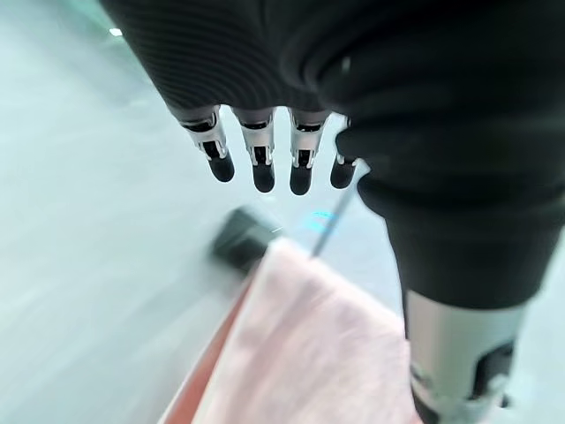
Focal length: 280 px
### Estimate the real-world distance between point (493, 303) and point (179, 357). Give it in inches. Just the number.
12.0

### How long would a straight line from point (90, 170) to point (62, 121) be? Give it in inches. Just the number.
2.1

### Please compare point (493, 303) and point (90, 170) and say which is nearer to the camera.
point (493, 303)

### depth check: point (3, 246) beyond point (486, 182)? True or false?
True.

